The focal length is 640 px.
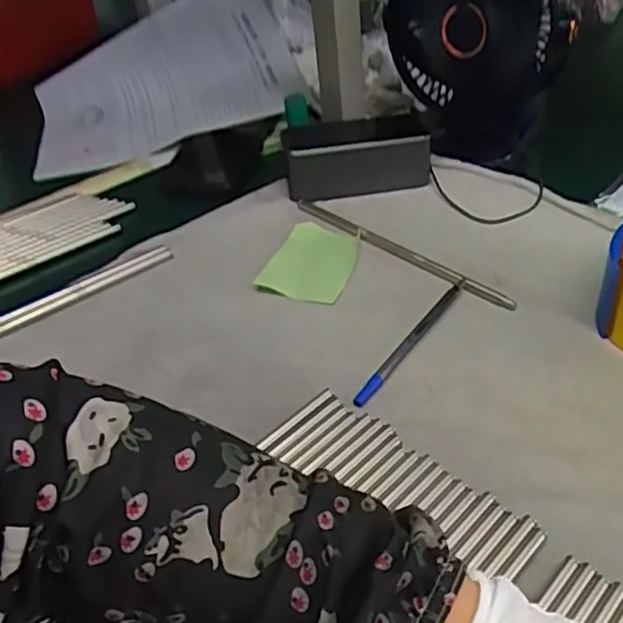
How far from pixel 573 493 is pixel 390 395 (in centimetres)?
12.6

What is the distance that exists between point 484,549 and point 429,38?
20.02 inches

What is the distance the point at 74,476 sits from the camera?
0.686 ft

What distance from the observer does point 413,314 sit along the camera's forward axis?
447 millimetres

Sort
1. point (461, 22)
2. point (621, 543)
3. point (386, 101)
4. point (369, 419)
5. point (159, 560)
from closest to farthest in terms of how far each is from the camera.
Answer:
point (159, 560)
point (621, 543)
point (369, 419)
point (461, 22)
point (386, 101)

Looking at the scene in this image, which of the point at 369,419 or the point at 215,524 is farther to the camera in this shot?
the point at 369,419

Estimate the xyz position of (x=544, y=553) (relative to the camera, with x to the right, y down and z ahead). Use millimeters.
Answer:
(115, 119, 297)

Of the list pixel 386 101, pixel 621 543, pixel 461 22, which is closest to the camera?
pixel 621 543

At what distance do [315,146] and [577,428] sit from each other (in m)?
0.36

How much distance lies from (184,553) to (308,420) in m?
0.18

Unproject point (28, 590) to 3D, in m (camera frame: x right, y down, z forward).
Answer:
(-0.096, 0.095, 0.216)

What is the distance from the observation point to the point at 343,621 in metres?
0.21

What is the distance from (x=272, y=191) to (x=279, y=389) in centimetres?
28.2

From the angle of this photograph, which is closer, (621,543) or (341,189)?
(621,543)

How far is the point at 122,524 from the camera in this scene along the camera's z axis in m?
0.21

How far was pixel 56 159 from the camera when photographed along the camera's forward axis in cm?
80.5

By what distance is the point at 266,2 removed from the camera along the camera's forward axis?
0.82m

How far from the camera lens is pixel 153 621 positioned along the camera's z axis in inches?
8.97

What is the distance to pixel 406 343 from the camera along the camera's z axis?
1.415ft

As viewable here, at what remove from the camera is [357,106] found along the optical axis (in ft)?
2.34

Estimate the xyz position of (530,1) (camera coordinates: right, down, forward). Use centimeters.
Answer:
(19.6, -27.2, 59.2)

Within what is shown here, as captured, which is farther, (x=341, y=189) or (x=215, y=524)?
(x=341, y=189)

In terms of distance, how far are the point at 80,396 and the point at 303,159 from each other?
40.7 cm
